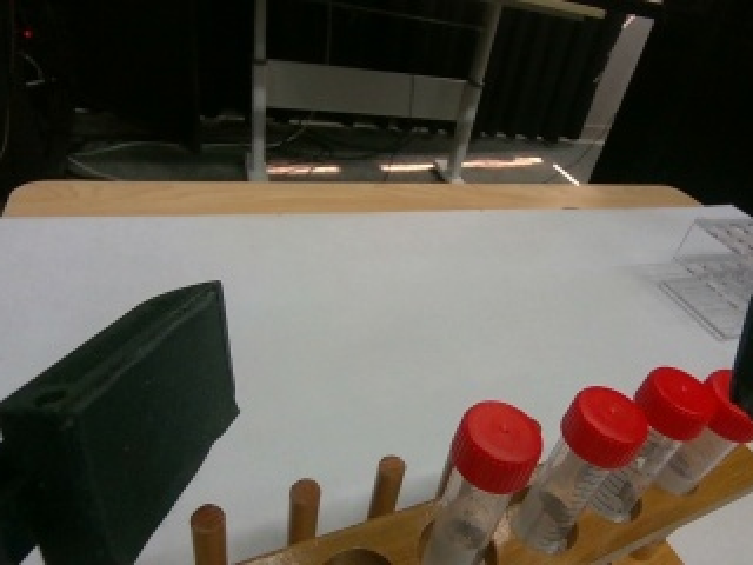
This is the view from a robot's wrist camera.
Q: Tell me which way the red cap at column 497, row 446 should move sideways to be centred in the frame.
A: left
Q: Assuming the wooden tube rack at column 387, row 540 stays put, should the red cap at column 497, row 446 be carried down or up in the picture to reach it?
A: down
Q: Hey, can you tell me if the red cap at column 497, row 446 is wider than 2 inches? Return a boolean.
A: False
